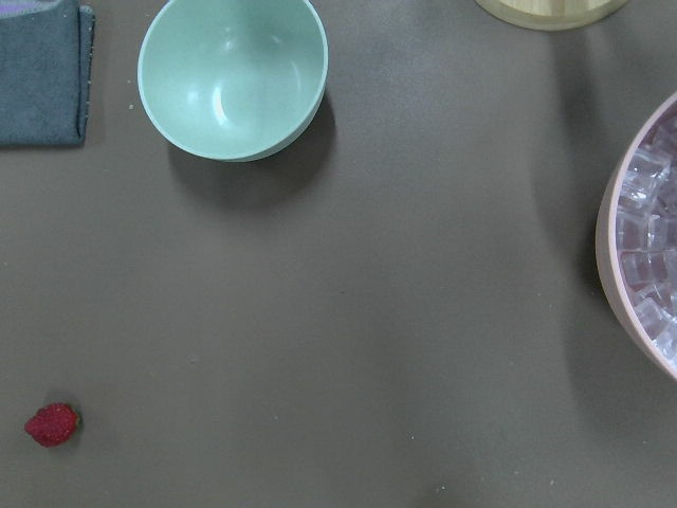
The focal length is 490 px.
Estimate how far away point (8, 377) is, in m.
0.393
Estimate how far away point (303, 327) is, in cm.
36.5
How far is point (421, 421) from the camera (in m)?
0.349
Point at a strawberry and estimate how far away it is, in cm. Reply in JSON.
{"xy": [52, 424], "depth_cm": 36.6}
